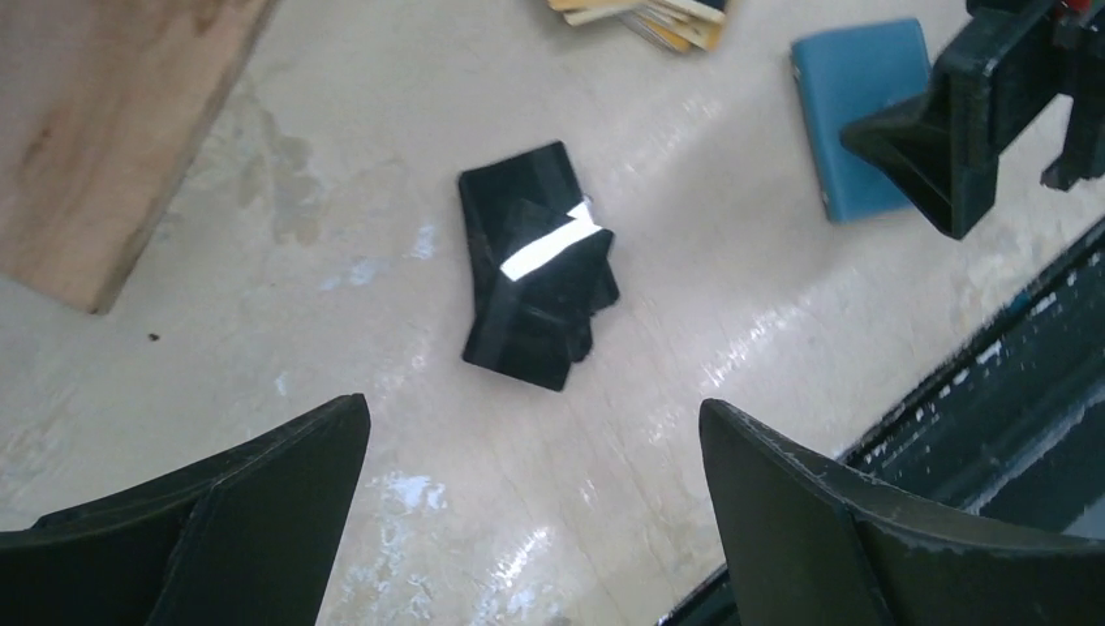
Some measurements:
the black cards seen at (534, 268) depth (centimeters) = 27.8
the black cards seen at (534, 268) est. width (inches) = 2.7
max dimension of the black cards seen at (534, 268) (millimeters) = 118
